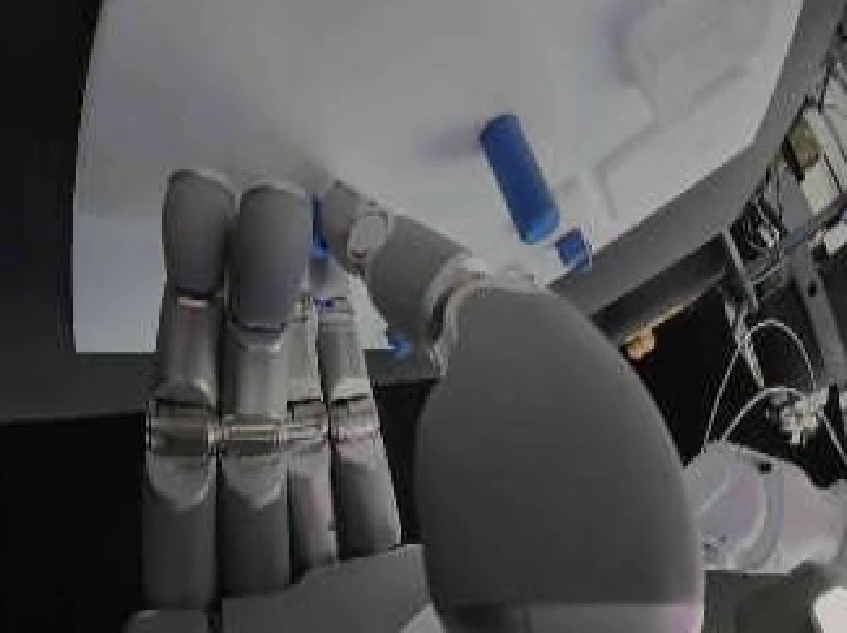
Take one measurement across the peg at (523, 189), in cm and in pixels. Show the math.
True span ≈ 4.0 cm
Opposite edges: (493, 121), (547, 240)
Span in the image = √((547 - 493)² + (240 - 121)²) = 131 px
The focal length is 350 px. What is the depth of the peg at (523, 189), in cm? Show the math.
Distance = focal length × true span / span in the image = 350 × 4.0 / 131 = 10.7 cm
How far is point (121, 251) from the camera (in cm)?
10.8
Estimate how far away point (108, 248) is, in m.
0.103
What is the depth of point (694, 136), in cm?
17.5
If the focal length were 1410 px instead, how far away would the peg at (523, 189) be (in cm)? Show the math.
Distance = focal length × true span / span in the image = 1410 × 4.0 / 131 = 43.1 cm
